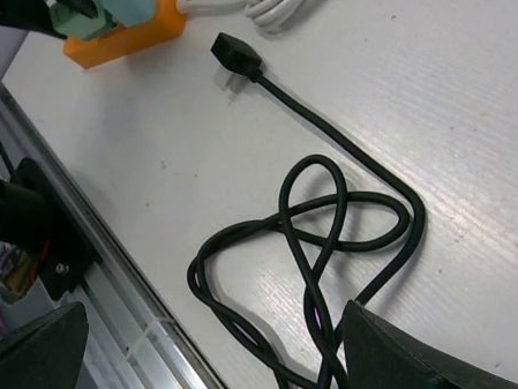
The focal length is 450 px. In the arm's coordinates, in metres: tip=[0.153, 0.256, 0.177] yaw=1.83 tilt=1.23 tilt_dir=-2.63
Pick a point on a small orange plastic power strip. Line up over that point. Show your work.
Small orange plastic power strip: at (125, 40)
Spot straight below the gripper: (378, 347)
Offset right in the picture ≈ -0.229 m
Offset up in the picture ≈ 0.323 m
Picture right, in the arm's axes = (cos(yaw), sin(yaw)) = (cos(1.83), sin(1.83)) = (-0.256, 0.967)
Picture up, in the arm's axes = (-sin(yaw), cos(yaw)) = (-0.967, -0.256)
Move = offset right × picture right + offset up × picture up = -0.229 × (-0.256, 0.967) + 0.323 × (-0.967, -0.256) = (-0.254, -0.304) m
Goal = tip + move = (0.153, 0.256) + (-0.254, -0.304) = (-0.101, -0.048) m
Length of the move = √((-0.254)² + (-0.304)²) = 0.396 m
Lined up already (within 0.02 m)? 0.396 ≥ 0.02, so no
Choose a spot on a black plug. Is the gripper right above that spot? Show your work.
Black plug: at (238, 58)
Spot straight below the gripper: (378, 347)
Offset right in the picture ≈ -0.082 m
Offset up in the picture ≈ 0.229 m
Picture right, in the arm's axes = (cos(yaw), sin(yaw)) = (cos(1.83), sin(1.83)) = (-0.256, 0.967)
Picture up, in the arm's axes = (-sin(yaw), cos(yaw)) = (-0.967, -0.256)
Move = offset right × picture right + offset up × picture up = -0.082 × (-0.256, 0.967) + 0.229 × (-0.967, -0.256) = (-0.200, -0.138) m
Goal = tip + move = (0.153, 0.256) + (-0.200, -0.138) = (-0.047, 0.118) m
Length of the move = √((-0.200)² + (-0.138)²) = 0.243 m
Lined up (within 0.02 m)? 0.243 ≥ 0.02, so no
